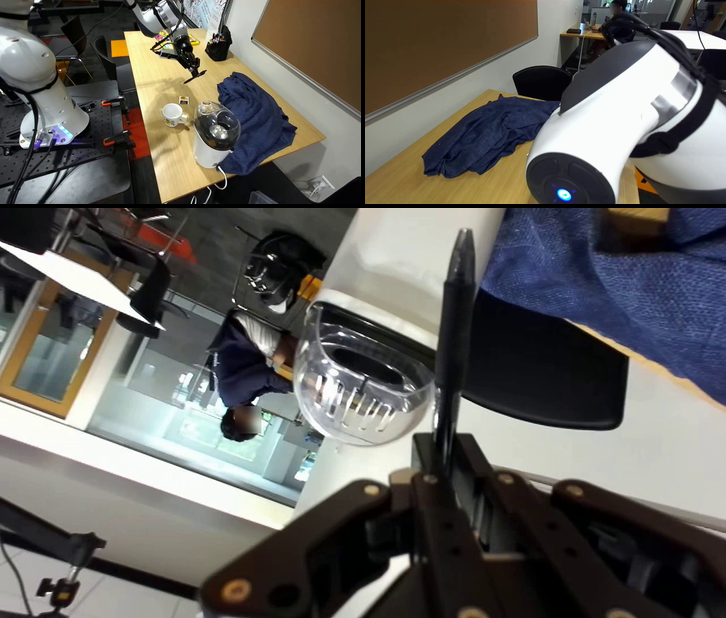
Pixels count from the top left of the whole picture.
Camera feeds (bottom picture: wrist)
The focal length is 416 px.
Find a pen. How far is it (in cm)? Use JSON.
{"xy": [458, 316], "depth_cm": 14.1}
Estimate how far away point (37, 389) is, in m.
4.954
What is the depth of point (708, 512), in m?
0.793
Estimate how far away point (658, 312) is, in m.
0.364
